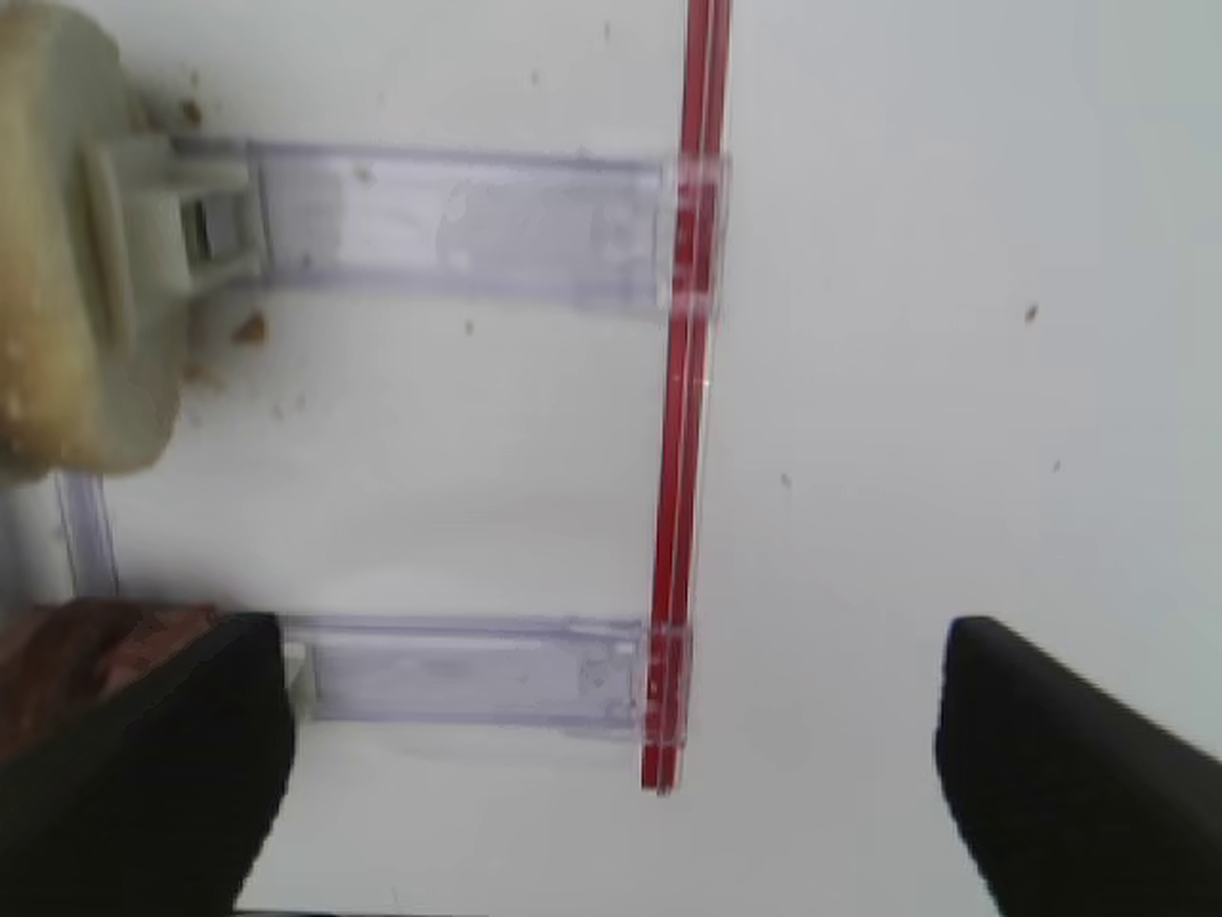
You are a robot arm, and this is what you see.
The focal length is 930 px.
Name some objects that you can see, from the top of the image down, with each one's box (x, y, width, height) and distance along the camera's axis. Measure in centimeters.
1. dark red object: [642, 0, 89, 795], 22.0 cm
2. beige foam roll: [0, 6, 187, 470], 16.3 cm
3. white plastic clip: [86, 136, 179, 216], 19.2 cm
4. clear plastic strip: [178, 139, 548, 176], 23.5 cm

